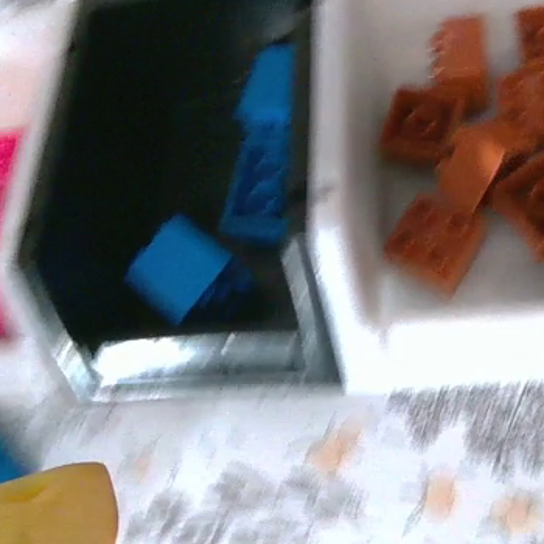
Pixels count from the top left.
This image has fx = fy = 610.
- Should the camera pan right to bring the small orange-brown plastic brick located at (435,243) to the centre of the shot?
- yes
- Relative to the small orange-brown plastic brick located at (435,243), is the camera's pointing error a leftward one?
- yes
